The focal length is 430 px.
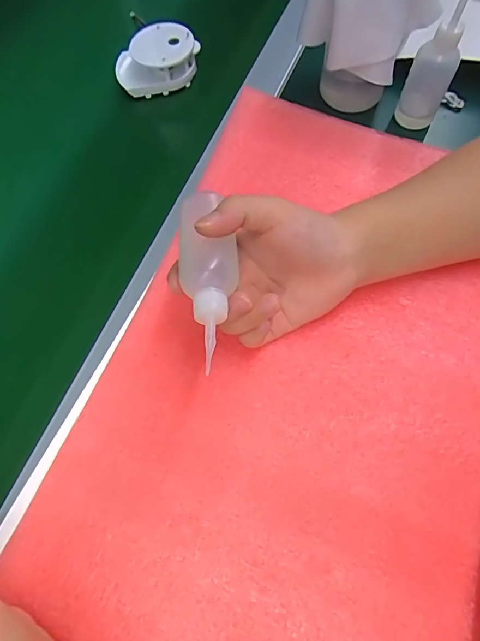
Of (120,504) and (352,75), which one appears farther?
(352,75)

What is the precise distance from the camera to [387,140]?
0.382 m

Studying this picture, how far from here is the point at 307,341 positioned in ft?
1.021

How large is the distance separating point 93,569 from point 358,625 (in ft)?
0.514

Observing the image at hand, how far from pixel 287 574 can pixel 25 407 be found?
0.460 m

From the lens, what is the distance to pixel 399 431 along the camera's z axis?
28.4 cm

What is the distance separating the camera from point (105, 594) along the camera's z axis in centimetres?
24.9

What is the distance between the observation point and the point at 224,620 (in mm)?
243

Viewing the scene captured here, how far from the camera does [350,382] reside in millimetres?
297

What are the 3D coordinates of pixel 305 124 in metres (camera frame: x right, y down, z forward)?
(0.059, -0.176, 0.384)

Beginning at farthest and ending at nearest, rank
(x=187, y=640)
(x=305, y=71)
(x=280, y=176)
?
1. (x=305, y=71)
2. (x=280, y=176)
3. (x=187, y=640)

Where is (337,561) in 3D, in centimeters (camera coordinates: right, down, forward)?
(5.8, 14.2, 25.3)

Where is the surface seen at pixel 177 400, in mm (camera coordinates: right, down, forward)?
(-43, 55, 295)

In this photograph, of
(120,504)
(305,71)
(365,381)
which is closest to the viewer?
(120,504)

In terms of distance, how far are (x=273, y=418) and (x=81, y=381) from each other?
14.2 centimetres

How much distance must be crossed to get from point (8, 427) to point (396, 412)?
51.1 centimetres

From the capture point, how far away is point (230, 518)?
0.864ft

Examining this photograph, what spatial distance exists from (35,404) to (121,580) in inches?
15.59

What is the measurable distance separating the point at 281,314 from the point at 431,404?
0.118 m

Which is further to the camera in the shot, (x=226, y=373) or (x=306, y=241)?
(x=226, y=373)

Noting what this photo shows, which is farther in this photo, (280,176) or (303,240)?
(280,176)

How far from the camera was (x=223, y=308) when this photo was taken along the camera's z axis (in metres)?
0.243

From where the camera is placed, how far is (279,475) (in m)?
0.274
